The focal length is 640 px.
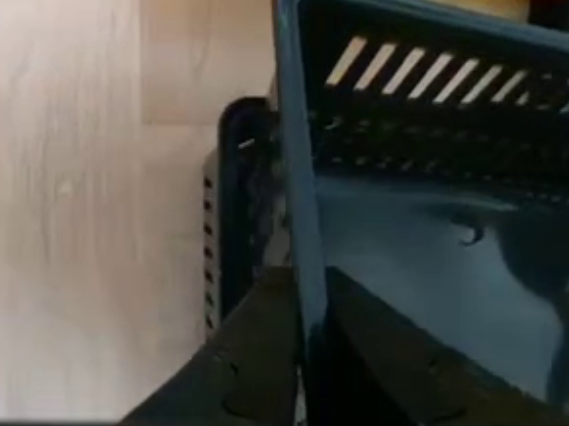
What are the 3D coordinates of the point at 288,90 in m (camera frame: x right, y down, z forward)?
(0.000, -0.020, 0.106)

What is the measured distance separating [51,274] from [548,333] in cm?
13.9

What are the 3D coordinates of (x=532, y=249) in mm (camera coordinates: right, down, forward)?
(69, 10, 184)

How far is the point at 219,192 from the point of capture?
0.179 metres

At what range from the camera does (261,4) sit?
7.96 inches

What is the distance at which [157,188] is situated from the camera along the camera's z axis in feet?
0.632

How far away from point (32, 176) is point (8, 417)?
69mm

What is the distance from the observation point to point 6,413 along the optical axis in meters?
0.179

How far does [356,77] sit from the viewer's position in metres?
0.136

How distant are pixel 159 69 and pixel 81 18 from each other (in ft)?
0.088

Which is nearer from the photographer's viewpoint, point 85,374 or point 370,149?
point 370,149

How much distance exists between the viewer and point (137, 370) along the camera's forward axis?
0.195m

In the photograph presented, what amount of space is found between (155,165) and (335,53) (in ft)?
0.266

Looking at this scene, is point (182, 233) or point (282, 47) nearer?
point (282, 47)

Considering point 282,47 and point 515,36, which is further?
point 515,36

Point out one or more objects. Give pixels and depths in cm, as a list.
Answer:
- black basket (534, 239): 18.5 cm

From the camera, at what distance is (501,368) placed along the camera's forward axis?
16.9 centimetres

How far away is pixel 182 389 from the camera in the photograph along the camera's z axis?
6.4 cm
